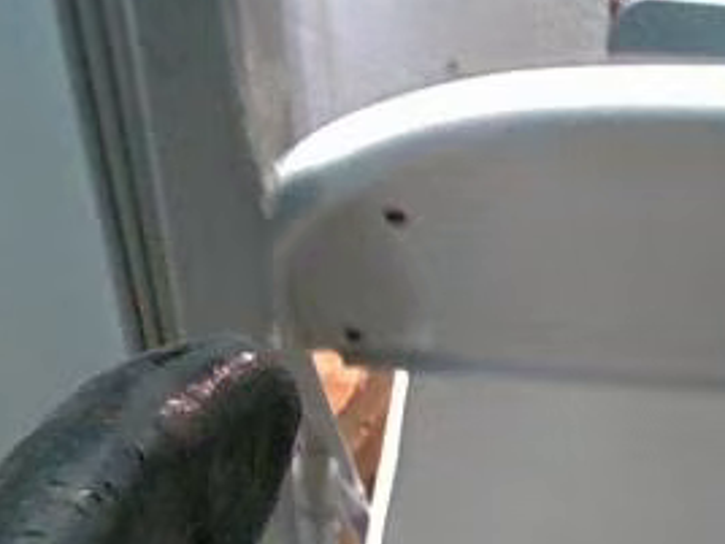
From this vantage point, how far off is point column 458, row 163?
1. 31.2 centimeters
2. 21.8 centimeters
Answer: 1.
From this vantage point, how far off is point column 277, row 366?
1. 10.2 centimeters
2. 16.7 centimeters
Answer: 1.
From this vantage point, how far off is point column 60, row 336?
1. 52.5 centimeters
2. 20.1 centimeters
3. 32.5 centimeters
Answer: 3.
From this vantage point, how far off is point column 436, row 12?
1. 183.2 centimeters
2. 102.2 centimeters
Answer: 2.
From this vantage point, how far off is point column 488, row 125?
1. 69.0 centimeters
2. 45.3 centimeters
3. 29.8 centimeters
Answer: 3.
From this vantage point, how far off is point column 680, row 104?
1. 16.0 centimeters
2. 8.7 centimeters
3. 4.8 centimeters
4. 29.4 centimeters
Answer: 4.
